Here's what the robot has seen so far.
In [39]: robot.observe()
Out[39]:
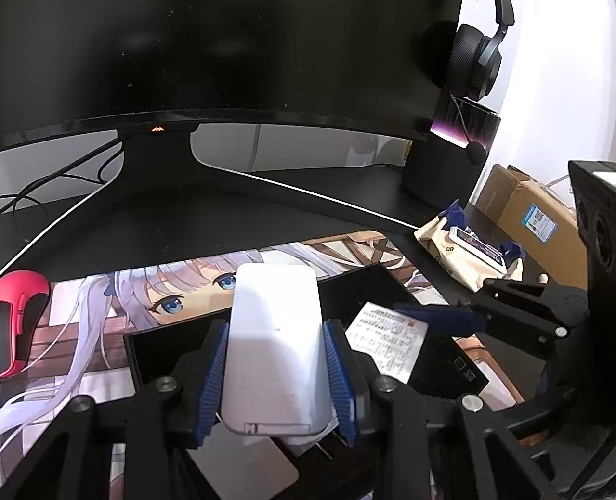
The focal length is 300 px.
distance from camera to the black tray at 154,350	5.4 inches
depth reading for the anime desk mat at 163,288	9.4 inches
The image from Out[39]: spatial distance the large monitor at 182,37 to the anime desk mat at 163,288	8.1 inches
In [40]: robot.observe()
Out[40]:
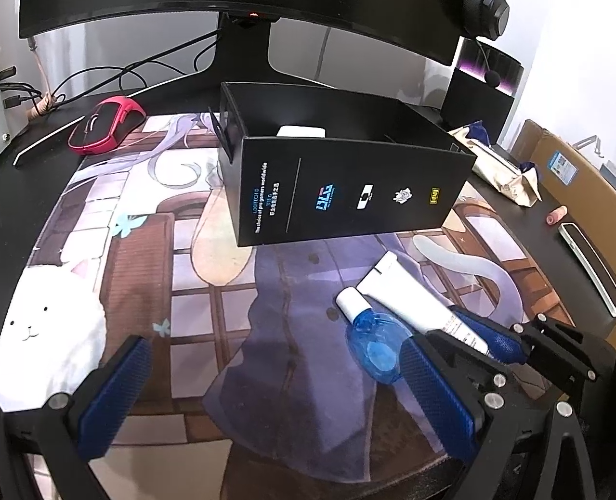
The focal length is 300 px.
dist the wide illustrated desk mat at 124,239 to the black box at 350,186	5.8 inches
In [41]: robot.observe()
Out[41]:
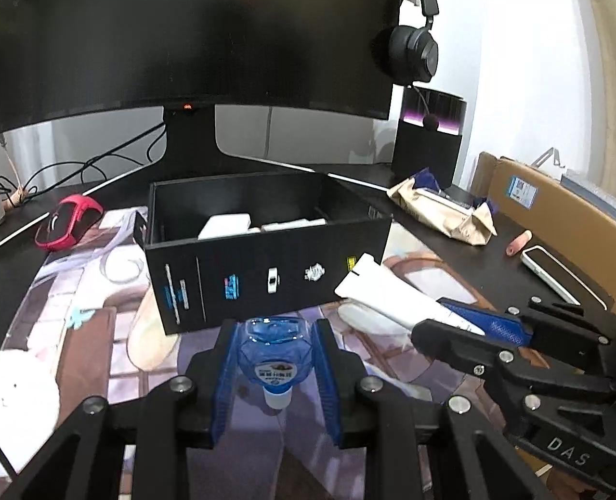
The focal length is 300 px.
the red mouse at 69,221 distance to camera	9.7 inches
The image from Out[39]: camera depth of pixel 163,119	7.2 inches
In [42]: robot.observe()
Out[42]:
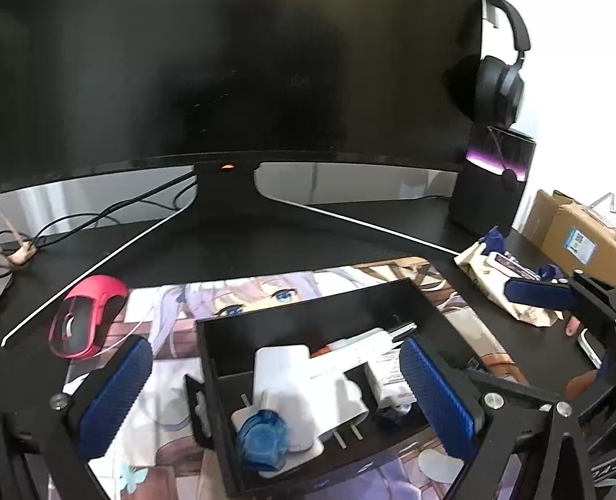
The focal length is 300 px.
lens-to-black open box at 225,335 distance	7.7 inches
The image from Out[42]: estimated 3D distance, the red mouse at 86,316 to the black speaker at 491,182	22.5 inches
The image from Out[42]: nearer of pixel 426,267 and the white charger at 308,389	the white charger at 308,389
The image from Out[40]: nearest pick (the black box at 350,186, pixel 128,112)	the black box at 350,186
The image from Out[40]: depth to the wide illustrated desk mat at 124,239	6.5 inches
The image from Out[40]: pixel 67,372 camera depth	3.8 inches
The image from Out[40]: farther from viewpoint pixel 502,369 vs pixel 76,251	pixel 76,251
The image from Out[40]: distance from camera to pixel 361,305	5.9 inches
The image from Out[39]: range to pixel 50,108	5.0 inches
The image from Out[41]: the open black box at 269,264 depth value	7.4 inches
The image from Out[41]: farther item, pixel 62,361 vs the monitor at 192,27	the monitor at 192,27
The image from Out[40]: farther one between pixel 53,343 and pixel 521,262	pixel 521,262
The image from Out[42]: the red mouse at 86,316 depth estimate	8.3 inches
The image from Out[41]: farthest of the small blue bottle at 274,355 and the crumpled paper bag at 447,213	the crumpled paper bag
